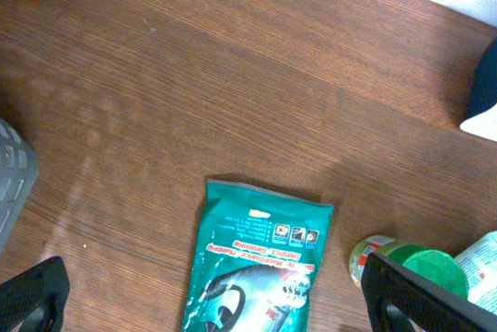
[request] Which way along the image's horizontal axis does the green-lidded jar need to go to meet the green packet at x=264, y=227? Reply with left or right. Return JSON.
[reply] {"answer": "left"}
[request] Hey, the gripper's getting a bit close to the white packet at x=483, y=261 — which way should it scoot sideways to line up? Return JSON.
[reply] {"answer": "right"}
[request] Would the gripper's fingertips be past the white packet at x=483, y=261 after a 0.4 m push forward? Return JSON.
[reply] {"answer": true}
